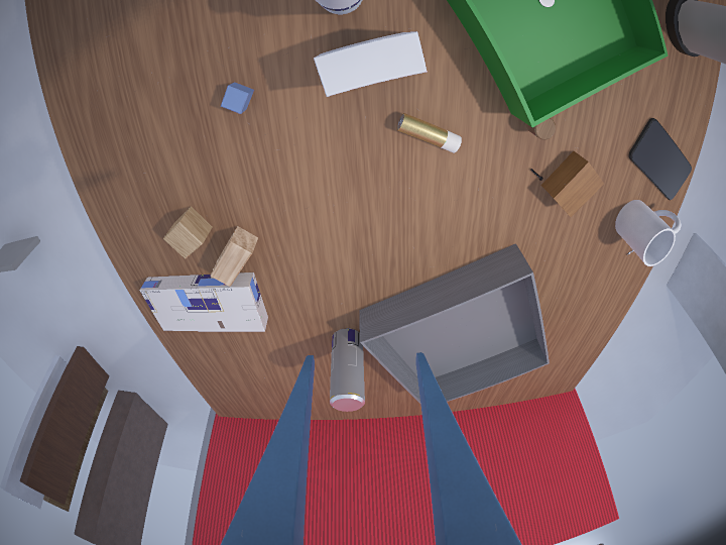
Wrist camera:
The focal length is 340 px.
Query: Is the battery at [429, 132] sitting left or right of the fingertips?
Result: right
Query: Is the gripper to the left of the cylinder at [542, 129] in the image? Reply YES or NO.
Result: YES
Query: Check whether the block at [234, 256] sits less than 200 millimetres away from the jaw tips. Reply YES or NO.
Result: NO
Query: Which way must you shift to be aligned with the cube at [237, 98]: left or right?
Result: left
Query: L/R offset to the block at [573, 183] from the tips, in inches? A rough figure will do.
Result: right 10 inches
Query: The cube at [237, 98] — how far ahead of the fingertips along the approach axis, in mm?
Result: about 273 millimetres
